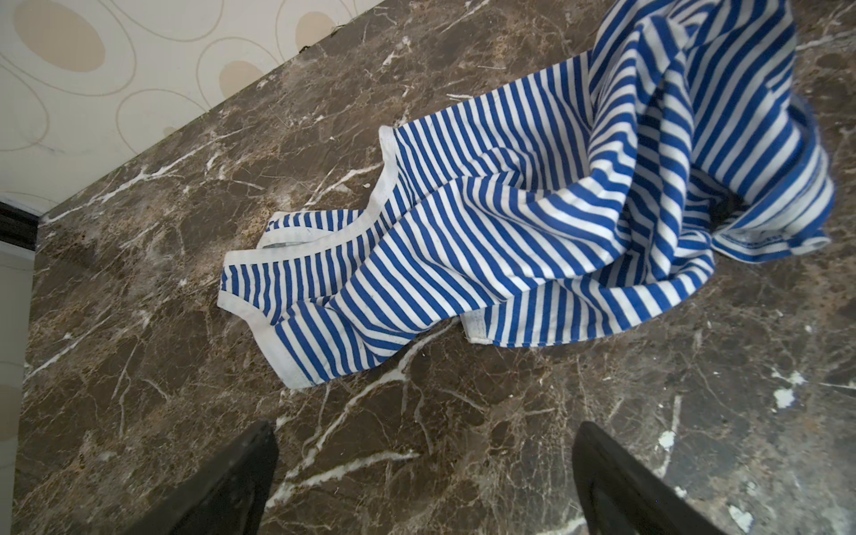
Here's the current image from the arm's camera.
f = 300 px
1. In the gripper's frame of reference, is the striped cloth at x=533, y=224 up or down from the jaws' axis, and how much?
3.5 cm up
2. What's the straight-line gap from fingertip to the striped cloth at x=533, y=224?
About 11.3 cm
